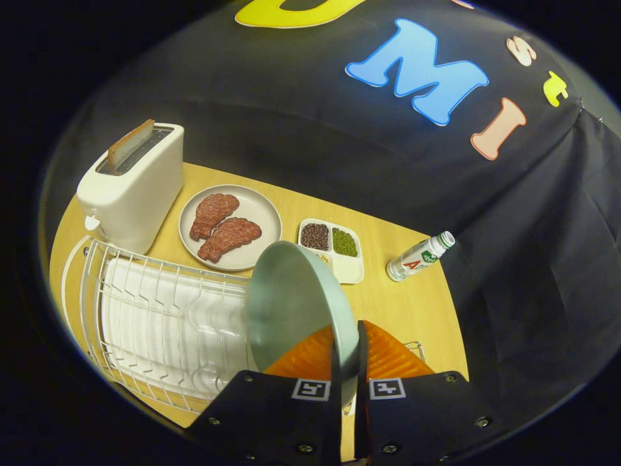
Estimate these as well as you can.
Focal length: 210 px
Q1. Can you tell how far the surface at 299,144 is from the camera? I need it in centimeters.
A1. About 51.0 cm from the camera.

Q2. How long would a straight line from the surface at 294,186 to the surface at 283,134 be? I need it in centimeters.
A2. ~20.1 cm

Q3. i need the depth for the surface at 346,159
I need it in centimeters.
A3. Roughly 55.9 cm from the viewpoint.

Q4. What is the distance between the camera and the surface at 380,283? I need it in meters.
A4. That's 0.469 m.

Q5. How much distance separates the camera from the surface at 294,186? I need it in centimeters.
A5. The surface at 294,186 sits about 63.8 cm away.

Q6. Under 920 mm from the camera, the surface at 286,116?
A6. Yes.

